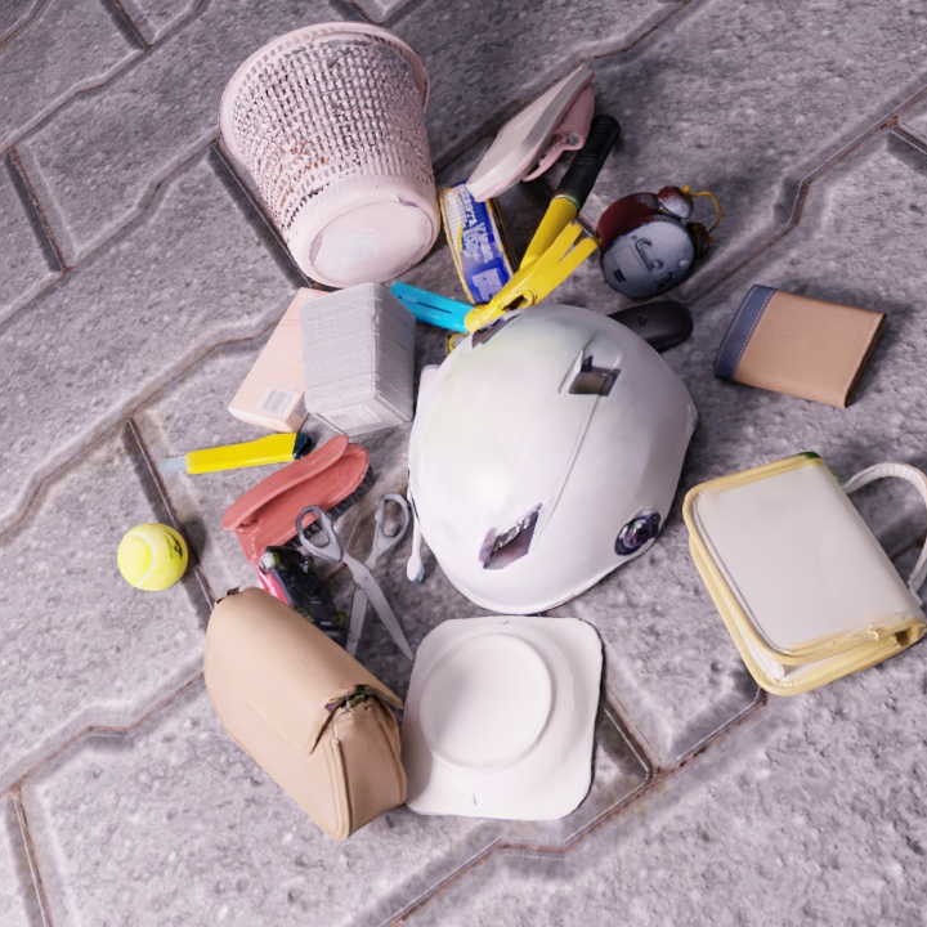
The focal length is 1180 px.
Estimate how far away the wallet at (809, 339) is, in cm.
95.5
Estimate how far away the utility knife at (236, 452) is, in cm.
119.2
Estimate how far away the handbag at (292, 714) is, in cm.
92.4
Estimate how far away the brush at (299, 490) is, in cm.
108.5
